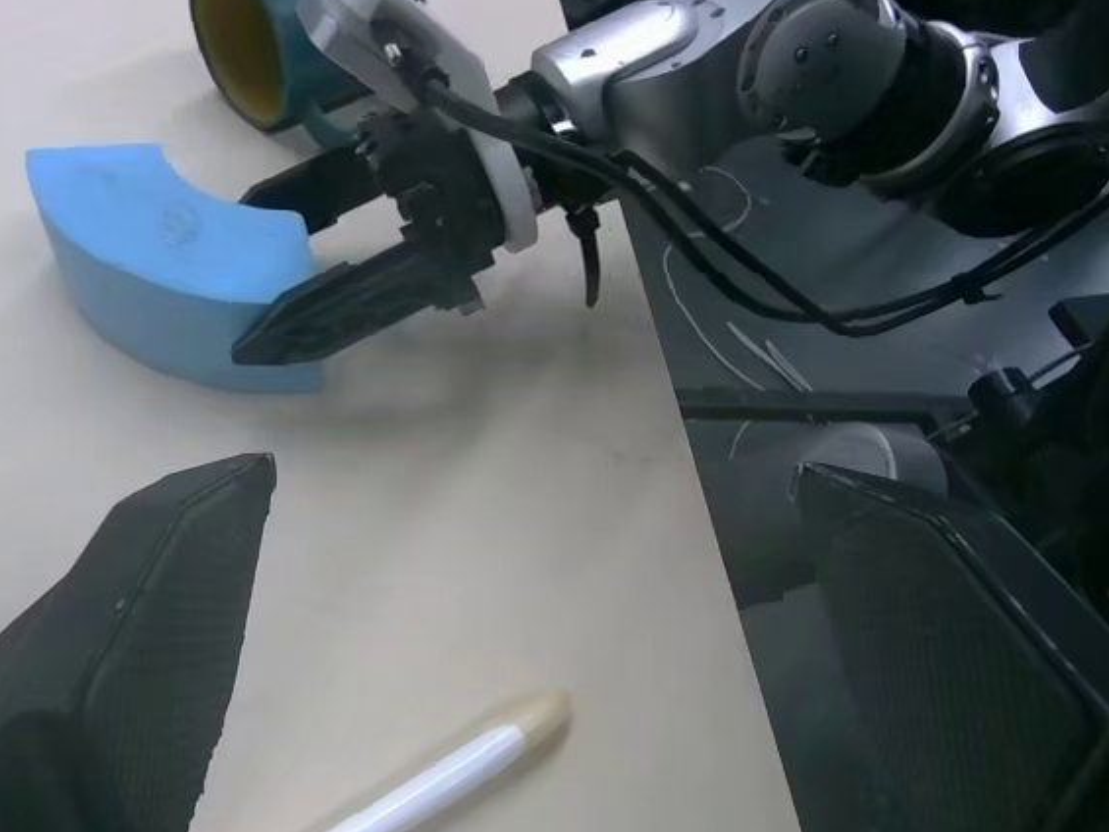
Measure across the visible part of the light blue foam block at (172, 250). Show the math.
Physical span ~ 8.0 cm
Edges: (168, 164), (179, 377)
Span in pixels = sqrt((179 - 168)**2 + (377 - 164)**2) = 213 px
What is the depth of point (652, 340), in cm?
33.0
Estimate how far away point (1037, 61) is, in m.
0.287
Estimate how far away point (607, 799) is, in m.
0.219
